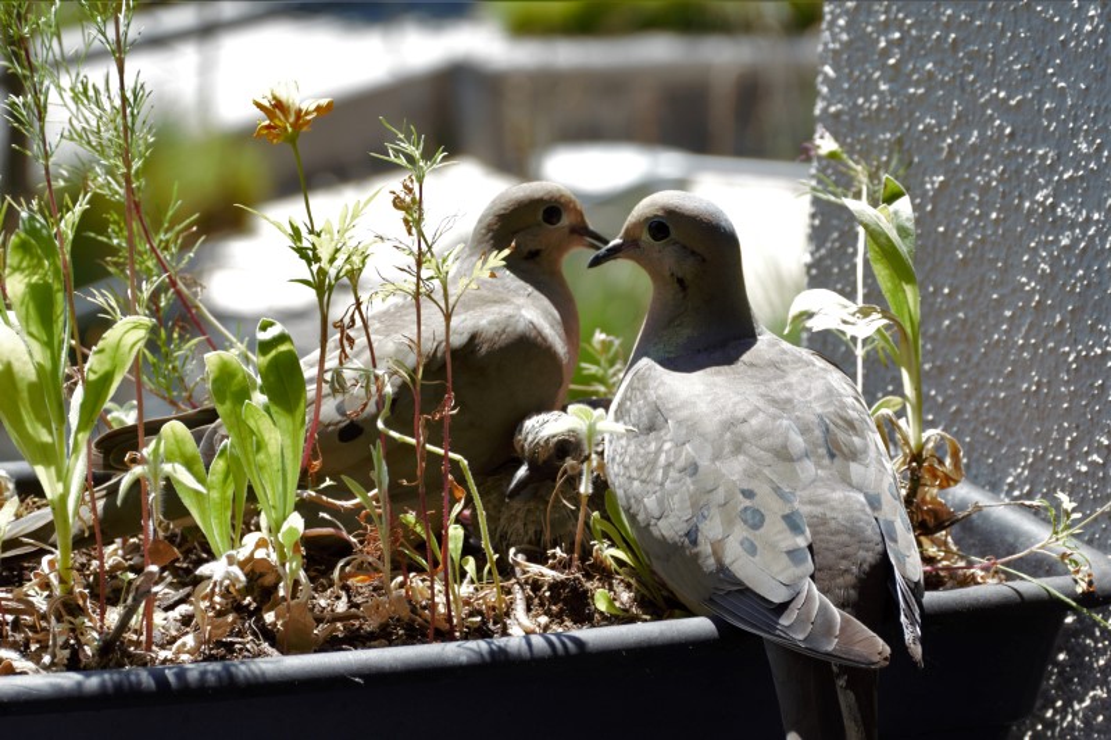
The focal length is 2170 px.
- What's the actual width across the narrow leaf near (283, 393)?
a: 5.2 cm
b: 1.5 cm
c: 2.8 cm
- b
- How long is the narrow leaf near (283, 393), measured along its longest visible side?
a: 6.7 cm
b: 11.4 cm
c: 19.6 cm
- a
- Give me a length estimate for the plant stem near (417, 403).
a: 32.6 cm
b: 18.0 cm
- b
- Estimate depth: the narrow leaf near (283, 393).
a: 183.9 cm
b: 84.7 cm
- b
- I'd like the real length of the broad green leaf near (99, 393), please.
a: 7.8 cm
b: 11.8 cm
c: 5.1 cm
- a
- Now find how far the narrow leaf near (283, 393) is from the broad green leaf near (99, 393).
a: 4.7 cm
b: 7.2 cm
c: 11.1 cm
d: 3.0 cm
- b
